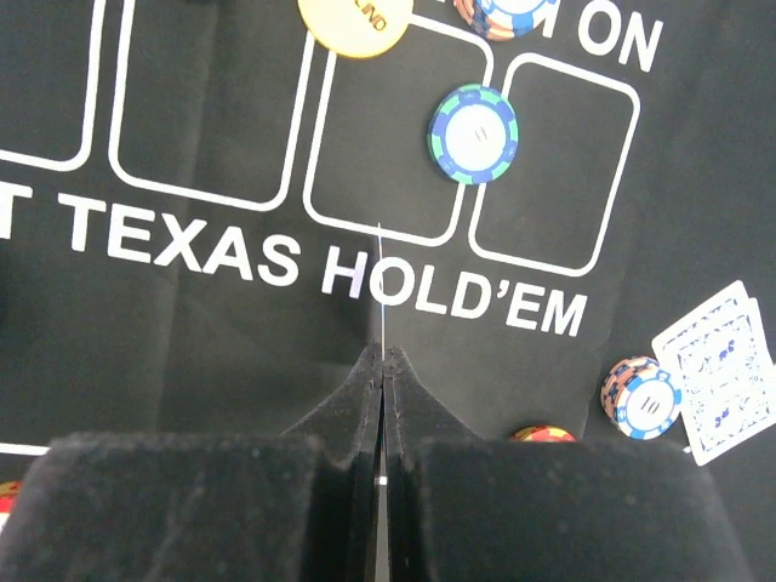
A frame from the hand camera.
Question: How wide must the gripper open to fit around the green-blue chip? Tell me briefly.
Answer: Just about 1.6 in.

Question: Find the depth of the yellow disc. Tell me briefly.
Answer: 7.6 in or so.

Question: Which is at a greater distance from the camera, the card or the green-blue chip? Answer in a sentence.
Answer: The card is more distant.

